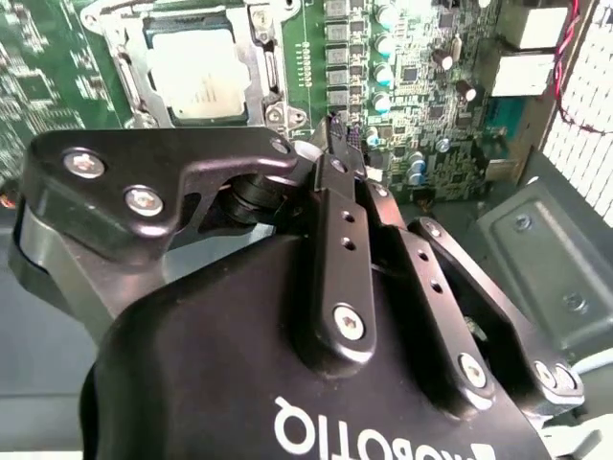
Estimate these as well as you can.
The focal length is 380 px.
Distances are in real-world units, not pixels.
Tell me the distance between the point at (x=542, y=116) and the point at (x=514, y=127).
2.3 centimeters

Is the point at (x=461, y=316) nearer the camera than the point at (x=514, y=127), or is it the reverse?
The point at (x=461, y=316)

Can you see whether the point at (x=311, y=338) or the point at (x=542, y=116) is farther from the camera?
The point at (x=542, y=116)

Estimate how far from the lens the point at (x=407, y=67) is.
19.0 centimeters

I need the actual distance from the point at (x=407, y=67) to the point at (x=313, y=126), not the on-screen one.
5.7 centimeters

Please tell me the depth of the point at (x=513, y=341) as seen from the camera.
9.7 centimeters

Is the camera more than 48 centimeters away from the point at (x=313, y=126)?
No

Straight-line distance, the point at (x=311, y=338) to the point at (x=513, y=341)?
6.2 centimeters

